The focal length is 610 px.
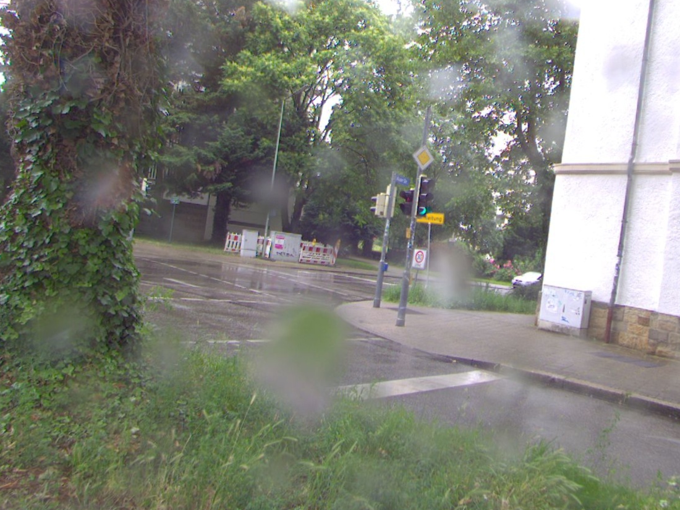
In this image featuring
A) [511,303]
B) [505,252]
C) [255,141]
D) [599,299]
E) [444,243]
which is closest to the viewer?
[599,299]

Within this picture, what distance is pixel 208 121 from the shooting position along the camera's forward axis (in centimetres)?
3380

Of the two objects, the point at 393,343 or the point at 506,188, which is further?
the point at 506,188

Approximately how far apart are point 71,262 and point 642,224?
11738 millimetres

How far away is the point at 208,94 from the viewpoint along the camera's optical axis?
36159 millimetres

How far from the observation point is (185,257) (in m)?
29.1

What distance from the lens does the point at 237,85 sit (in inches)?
1290

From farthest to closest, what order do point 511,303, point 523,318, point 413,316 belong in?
point 511,303
point 523,318
point 413,316

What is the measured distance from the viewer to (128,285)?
4662 mm

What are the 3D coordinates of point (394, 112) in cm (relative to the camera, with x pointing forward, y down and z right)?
(3622, -817, 333)

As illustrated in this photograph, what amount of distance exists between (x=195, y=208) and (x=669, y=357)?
4260 cm

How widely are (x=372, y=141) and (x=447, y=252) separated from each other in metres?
18.1

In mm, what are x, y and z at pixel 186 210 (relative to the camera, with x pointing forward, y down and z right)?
(49634, -3364, -11896)

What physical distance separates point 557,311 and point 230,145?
22934mm

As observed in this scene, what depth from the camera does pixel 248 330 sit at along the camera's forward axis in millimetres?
9925

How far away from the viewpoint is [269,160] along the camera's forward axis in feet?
111

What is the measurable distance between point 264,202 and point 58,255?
117 ft

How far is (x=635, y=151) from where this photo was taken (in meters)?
12.8

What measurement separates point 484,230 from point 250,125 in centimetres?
3398

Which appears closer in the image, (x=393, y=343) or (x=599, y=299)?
(x=393, y=343)

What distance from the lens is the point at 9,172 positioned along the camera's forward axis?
40.0 m

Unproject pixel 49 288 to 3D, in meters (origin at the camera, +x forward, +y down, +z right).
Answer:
(4.41, 0.22, -1.96)

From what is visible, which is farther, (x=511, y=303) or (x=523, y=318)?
(x=511, y=303)
